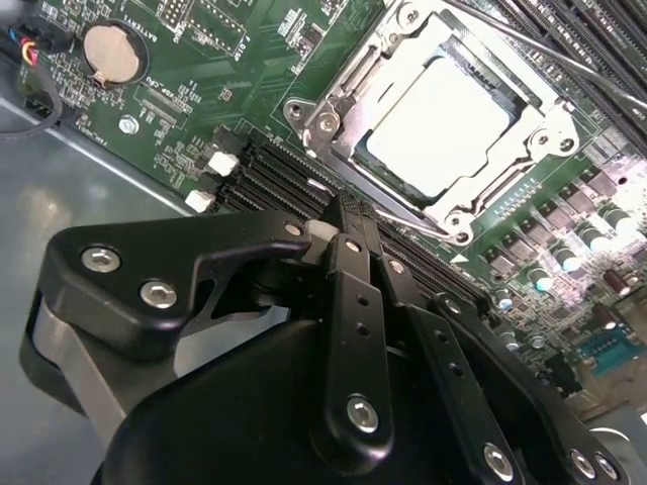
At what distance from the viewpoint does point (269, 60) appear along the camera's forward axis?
5.86 inches

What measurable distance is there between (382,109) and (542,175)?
2.95 inches

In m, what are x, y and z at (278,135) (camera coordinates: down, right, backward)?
(-0.043, -0.018, -0.164)

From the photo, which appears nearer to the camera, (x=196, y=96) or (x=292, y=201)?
(x=196, y=96)

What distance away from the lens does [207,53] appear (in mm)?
149

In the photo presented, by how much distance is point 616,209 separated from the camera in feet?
0.567

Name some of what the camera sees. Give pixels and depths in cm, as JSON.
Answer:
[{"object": "cpu cover", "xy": [377, 64], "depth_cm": 14.2}, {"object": "thin locking lever", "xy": [546, 49], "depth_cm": 14.0}, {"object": "coin battery", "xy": [111, 53], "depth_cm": 14.5}]

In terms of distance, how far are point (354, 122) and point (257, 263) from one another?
7.6cm

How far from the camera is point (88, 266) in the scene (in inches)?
2.69

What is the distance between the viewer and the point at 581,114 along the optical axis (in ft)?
0.502

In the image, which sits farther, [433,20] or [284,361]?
[433,20]

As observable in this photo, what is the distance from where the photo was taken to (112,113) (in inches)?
6.40

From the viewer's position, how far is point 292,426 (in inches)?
2.48

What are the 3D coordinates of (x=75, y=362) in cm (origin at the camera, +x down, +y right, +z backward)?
(2.1, -4.2, -6.8)

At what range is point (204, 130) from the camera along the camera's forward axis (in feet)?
0.541

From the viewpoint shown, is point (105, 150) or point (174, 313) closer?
point (174, 313)

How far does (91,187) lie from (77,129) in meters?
0.026

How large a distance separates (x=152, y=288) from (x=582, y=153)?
169 millimetres
